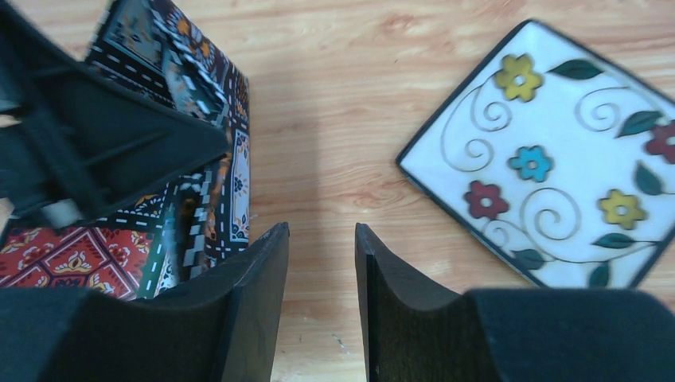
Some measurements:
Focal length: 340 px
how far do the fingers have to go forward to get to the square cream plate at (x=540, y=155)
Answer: 5.6 inches or so.
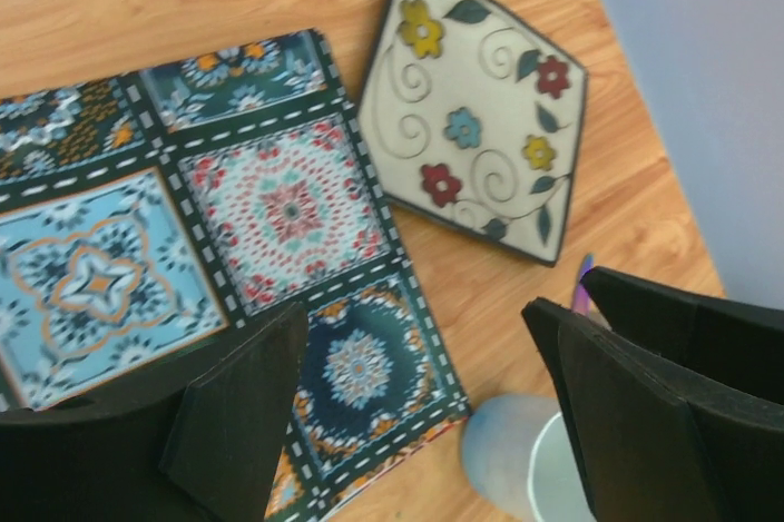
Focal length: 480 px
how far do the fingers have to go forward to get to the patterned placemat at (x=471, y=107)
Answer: 10.9 inches or so.
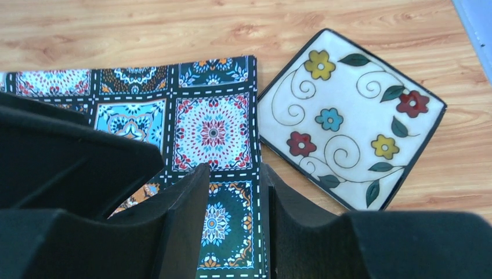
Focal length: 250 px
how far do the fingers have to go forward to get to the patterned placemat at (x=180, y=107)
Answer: 6.9 inches or so.
